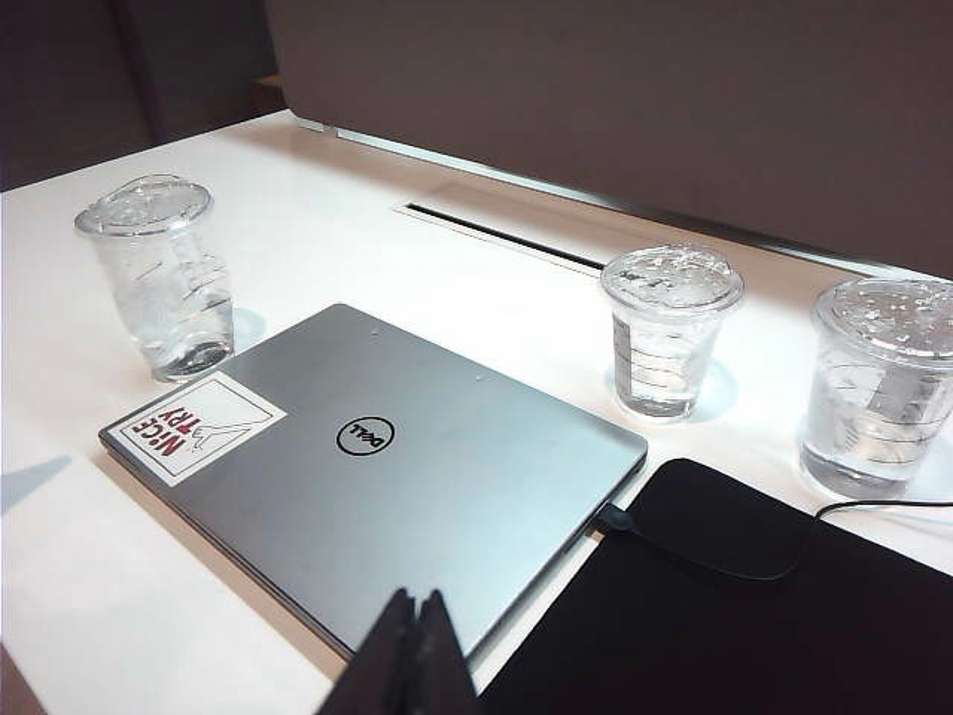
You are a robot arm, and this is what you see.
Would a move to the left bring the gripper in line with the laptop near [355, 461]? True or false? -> True
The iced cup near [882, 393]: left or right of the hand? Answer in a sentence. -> Measured against the claw, the iced cup near [882, 393] lies right.
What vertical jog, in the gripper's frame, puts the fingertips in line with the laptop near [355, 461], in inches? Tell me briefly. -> You'd move 8.5in down.
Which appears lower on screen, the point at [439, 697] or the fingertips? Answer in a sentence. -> The point at [439, 697] is lower in the picture.
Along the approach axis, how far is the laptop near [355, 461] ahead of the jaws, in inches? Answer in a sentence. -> The approach depth from the fingertips to the laptop near [355, 461] is about 11.2in.
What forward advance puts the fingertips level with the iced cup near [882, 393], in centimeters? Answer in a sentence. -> Measured along the approach axis, the fingertips are short of the iced cup near [882, 393] by 25.8cm.
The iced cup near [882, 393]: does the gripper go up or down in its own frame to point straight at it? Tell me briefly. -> Go down.
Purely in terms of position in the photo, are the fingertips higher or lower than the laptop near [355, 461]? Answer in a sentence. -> In the photo, the fingertips appear lower than the laptop near [355, 461].
